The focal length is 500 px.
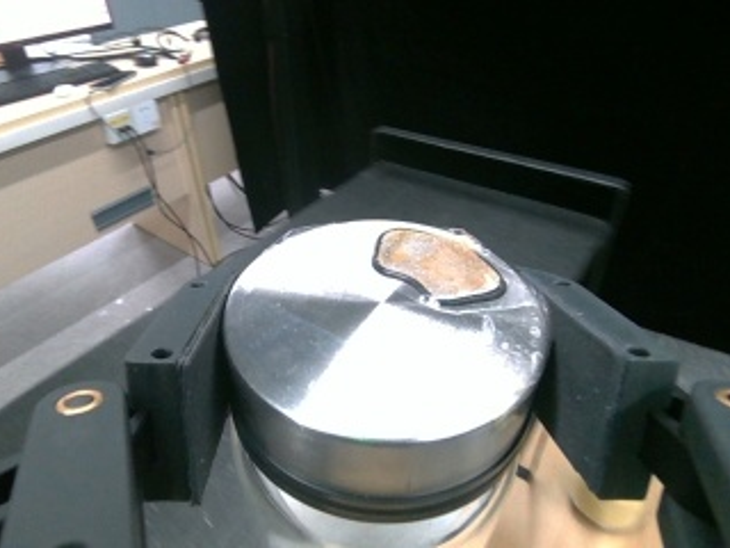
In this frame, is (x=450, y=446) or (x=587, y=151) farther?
(x=587, y=151)

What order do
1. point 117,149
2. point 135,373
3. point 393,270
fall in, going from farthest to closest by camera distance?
point 117,149 → point 393,270 → point 135,373

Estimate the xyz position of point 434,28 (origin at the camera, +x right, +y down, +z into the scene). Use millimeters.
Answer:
(165, -591, 1209)

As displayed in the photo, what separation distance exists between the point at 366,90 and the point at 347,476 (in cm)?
143.8

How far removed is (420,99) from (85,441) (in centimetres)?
136.5

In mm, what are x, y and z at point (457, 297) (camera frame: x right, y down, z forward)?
(16, 4, 89)

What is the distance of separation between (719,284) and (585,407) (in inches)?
51.58

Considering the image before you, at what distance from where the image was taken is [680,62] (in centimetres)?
98.4

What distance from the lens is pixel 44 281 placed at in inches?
75.84

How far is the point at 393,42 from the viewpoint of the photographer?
1285 millimetres

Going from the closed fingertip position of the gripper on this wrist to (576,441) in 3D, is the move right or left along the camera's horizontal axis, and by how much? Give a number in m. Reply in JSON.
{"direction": "right", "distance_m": 0.035}

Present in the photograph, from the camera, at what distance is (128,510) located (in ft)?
0.159

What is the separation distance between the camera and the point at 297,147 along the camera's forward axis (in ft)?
4.985

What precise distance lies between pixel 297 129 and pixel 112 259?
1110 millimetres

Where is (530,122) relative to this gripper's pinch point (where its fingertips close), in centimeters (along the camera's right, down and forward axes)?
(38.5, -36.3, 108.2)

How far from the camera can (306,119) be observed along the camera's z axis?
149.5 centimetres

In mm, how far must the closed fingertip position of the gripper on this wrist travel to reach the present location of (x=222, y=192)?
2188

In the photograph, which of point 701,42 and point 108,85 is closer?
point 701,42

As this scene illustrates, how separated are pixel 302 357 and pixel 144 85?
1.644 metres

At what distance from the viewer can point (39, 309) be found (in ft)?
5.897

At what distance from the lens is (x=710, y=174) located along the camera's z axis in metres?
1.060

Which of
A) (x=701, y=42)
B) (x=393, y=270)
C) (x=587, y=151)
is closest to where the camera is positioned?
(x=393, y=270)

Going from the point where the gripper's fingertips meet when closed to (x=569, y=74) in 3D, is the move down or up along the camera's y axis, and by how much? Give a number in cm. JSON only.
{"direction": "up", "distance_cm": 43.6}

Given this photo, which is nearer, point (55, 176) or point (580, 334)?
point (580, 334)

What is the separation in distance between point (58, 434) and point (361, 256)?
0.194ft

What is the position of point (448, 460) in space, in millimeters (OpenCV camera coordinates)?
(12, 27, 73)

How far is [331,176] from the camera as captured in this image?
5.314ft
